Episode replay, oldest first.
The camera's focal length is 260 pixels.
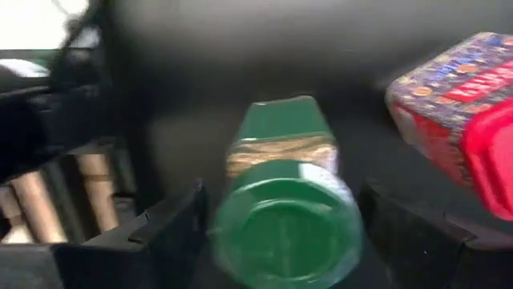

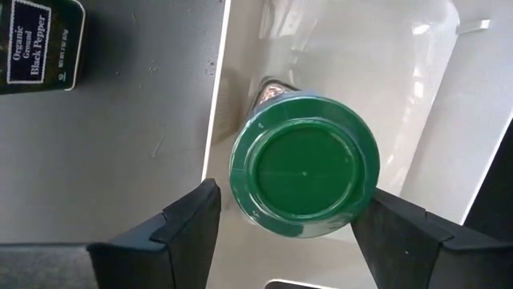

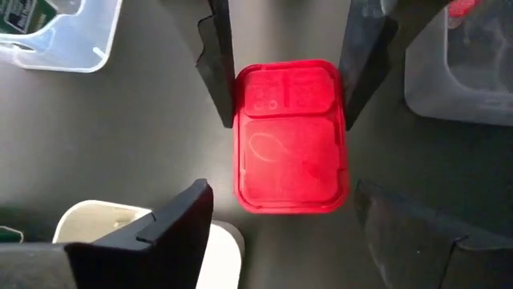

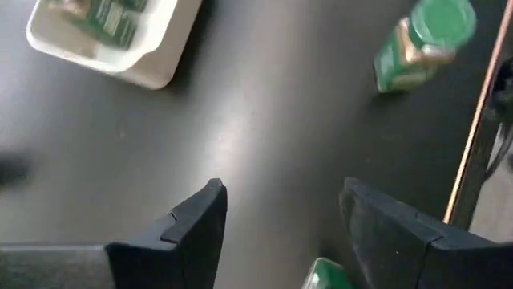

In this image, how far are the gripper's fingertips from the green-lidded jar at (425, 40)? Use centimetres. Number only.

19.2

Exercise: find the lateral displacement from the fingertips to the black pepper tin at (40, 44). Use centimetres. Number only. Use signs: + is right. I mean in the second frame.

-13.2

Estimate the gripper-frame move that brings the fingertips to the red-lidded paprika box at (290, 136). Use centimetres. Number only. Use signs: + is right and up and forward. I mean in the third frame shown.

[+0.3, +2.2, +0.9]

